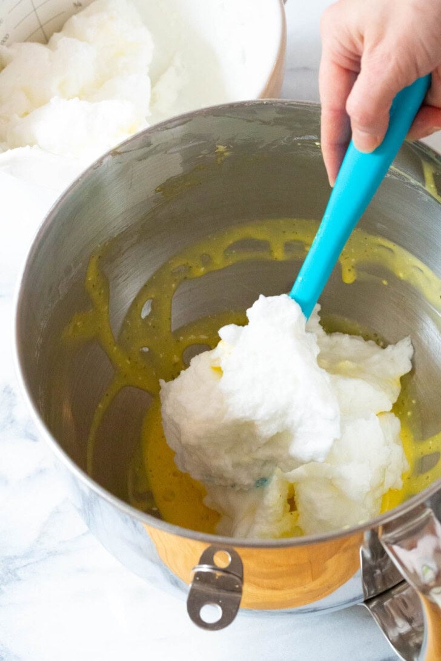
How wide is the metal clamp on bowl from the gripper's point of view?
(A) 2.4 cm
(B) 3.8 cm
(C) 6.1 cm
(A) 2.4 cm
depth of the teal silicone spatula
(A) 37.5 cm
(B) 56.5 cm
(B) 56.5 cm
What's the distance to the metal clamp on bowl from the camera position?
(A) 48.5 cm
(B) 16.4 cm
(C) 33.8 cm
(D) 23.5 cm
(A) 48.5 cm
